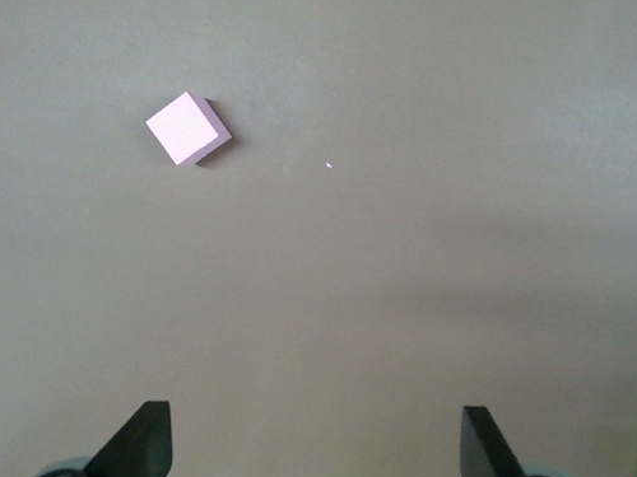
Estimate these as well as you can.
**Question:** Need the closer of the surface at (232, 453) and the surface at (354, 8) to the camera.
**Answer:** the surface at (354, 8)

